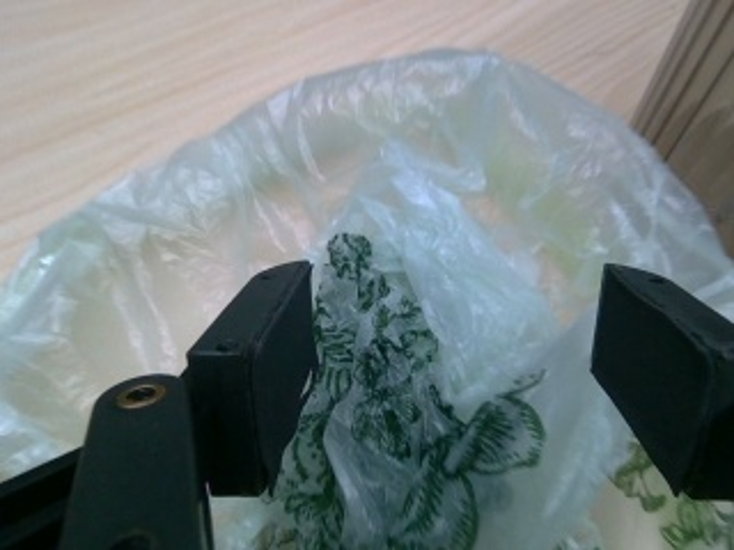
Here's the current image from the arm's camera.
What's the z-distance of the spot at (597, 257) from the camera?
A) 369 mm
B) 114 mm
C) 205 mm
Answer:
C
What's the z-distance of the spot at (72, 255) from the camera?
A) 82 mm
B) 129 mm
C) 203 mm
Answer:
C
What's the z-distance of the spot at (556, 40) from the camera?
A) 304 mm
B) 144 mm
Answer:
A
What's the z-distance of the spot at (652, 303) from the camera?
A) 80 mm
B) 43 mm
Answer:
A
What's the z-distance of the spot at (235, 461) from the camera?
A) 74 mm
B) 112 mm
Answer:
A
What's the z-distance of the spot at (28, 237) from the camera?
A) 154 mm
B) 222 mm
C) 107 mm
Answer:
B
